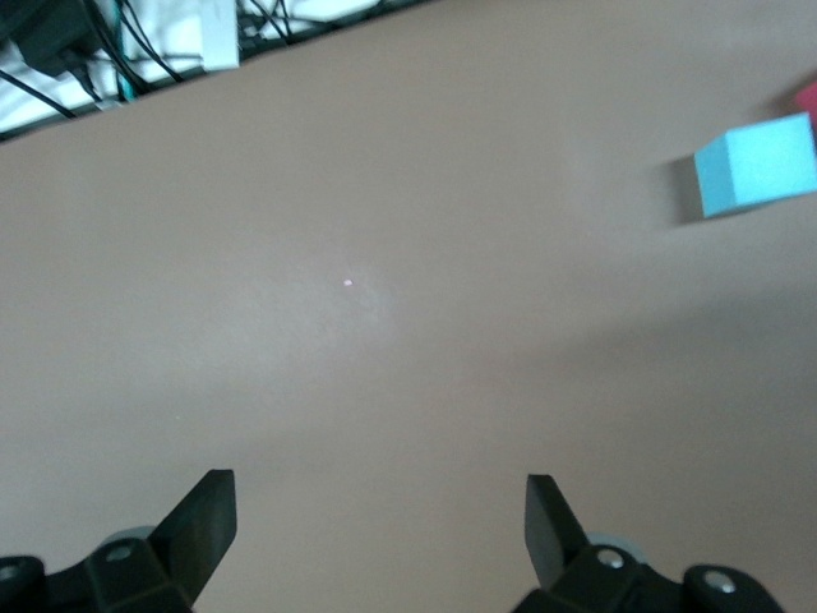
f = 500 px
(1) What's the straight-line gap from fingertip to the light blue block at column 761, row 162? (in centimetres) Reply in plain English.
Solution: Right now, the light blue block at column 761, row 162 is 40.5 centimetres from the gripper tips.
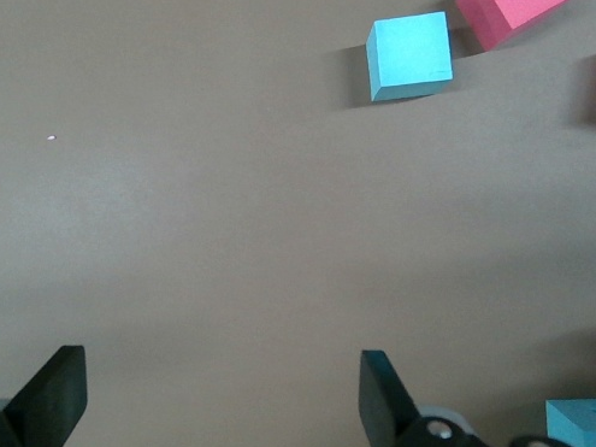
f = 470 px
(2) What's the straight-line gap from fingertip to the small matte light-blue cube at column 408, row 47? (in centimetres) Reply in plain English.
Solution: Right now, the small matte light-blue cube at column 408, row 47 is 33.9 centimetres from the gripper tips.
